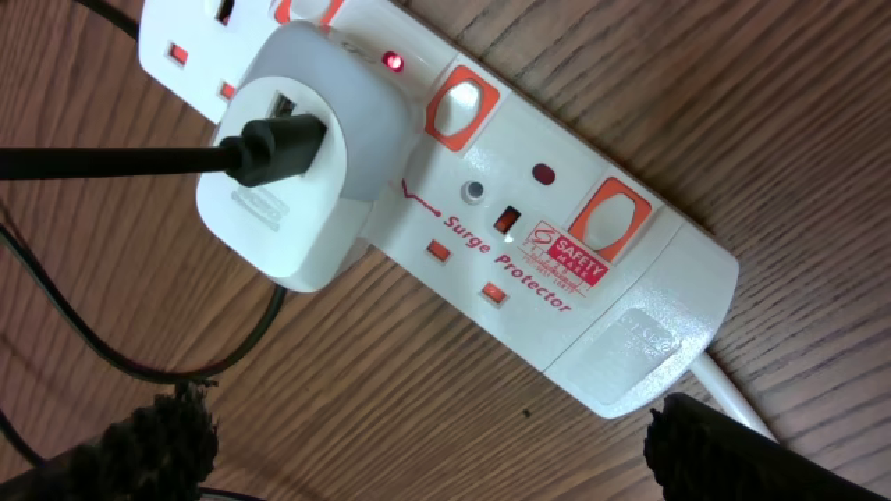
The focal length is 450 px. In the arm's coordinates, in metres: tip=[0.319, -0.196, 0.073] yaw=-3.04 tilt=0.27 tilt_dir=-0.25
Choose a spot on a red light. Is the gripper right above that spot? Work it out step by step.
Red light: pixel (394, 61)
Going straight down, the gripper lands at: (485, 302)
Gap right in the picture ~ -0.029 m
Gap up in the picture ~ 0.072 m
Picture right, in the arm's axes = (cos(yaw), sin(yaw)) = (cos(-3.04), sin(-3.04)) = (-0.995, -0.101)
Picture up, in the arm's axes = (-sin(yaw), cos(yaw)) = (0.101, -0.995)
Move = gap right * picture right + gap up * picture up = -0.029 * (-0.995, -0.101) + 0.072 * (0.101, -0.995) = (0.036, -0.069) m
New position = tip + move = (0.319, -0.196) + (0.036, -0.069) = (0.355, -0.265) m
Length of the move = sqrt(0.036**2 + (-0.069)**2) = 0.078 m
Lined up (within 0.02 m)? 0.078 >= 0.02, so no
